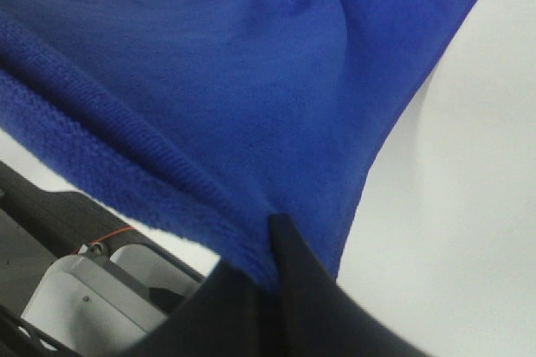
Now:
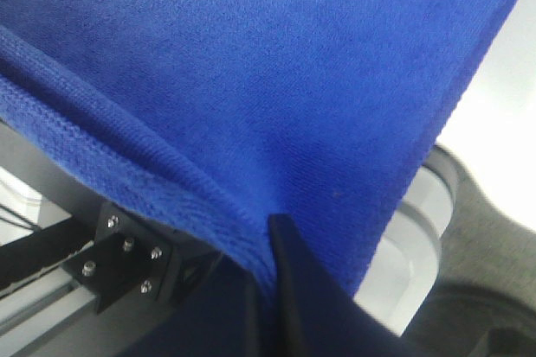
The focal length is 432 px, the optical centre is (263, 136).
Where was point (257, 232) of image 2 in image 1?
on the gripper
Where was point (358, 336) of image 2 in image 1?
on the gripper
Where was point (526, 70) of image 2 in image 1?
[377, 301]
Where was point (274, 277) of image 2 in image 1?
on the gripper
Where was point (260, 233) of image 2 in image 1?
on the gripper
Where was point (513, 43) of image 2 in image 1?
[370, 282]
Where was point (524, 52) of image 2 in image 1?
[376, 289]
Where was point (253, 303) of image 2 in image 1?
on the gripper
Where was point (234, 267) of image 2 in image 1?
on the gripper
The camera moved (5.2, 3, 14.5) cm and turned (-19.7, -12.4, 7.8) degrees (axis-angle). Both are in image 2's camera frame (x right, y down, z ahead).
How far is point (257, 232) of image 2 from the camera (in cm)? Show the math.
Same point in image 1: it moves with the camera, so can't triangulate
Depth by eye ≈ 10.4 cm
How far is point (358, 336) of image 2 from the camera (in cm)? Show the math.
Same point in image 1: it moves with the camera, so can't triangulate
Depth by eye ≈ 6.6 cm
